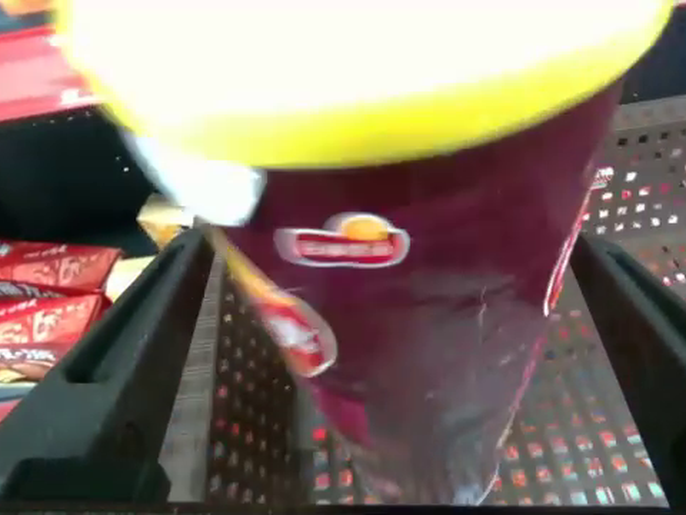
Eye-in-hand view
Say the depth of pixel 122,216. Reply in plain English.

From the lens, pixel 122,216 is about 0.68 m away.

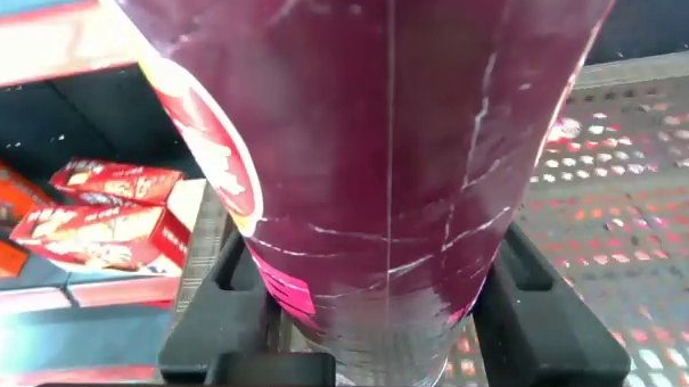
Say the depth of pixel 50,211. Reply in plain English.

From the lens, pixel 50,211 is about 0.56 m away.

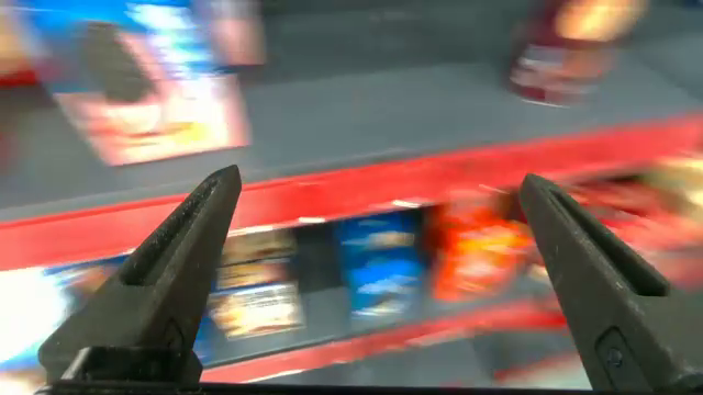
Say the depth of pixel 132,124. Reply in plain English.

From the lens, pixel 132,124 is about 0.25 m away.

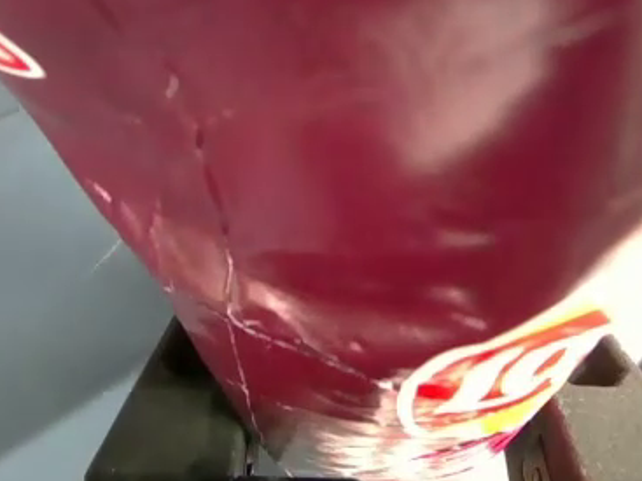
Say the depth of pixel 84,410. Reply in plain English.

From the lens, pixel 84,410 is about 0.22 m away.

